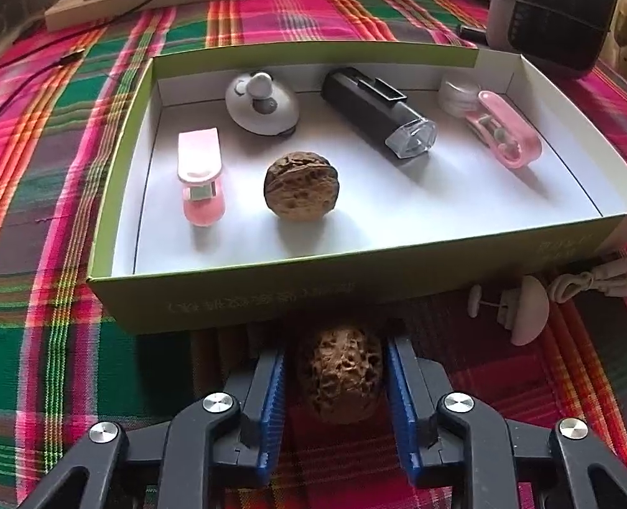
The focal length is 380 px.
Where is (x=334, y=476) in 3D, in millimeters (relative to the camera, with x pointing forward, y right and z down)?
(105, 6, 70)

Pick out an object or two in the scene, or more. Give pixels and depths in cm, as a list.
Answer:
- green-sided open box (336,291): 12.3 cm
- black flashlight (379,112): 17.8 cm
- brown walnut (341,377): 9.8 cm
- pink clip (201,176): 13.8 cm
- white round gadget (260,102): 18.0 cm
- pink case (502,126): 17.9 cm

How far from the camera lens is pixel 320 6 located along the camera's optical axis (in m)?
0.33

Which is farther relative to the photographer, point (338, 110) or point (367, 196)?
point (338, 110)

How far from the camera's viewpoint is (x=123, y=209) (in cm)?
13.5

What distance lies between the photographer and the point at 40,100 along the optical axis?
0.22 m

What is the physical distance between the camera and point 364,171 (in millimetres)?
179

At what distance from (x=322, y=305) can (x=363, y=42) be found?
15.6 centimetres

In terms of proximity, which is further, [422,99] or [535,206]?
[422,99]

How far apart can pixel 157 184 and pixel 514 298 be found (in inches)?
6.27

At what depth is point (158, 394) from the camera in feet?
0.39

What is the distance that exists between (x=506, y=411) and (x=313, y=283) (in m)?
0.08

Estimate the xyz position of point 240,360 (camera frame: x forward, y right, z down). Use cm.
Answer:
(12.7, -2.5, 3.7)

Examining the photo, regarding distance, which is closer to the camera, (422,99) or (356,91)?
(356,91)

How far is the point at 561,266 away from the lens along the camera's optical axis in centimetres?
14.9

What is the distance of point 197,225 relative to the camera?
15.1 centimetres

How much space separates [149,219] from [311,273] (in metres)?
0.09

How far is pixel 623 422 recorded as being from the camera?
4.31 inches
